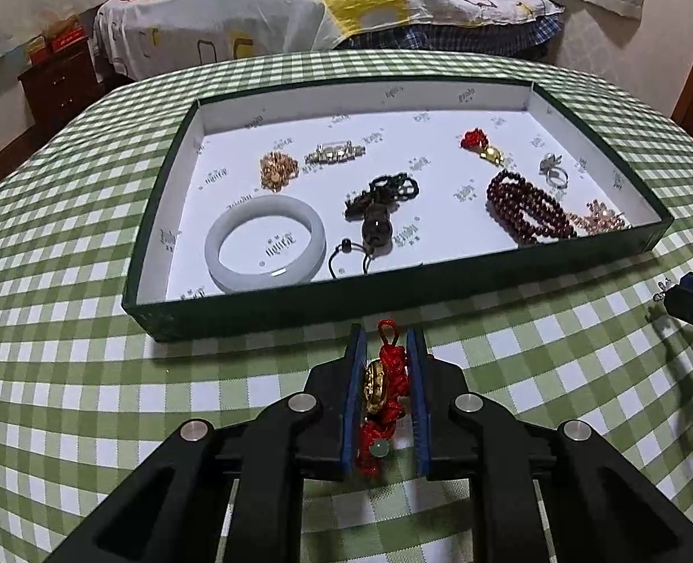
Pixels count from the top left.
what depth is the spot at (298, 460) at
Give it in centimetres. 6.7 cm
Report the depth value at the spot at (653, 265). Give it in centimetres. 17.9 cm
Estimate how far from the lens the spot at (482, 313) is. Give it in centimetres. 16.8 cm
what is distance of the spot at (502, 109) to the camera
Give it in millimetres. 297 mm
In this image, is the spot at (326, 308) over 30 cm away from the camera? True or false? False
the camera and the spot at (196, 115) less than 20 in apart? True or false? True
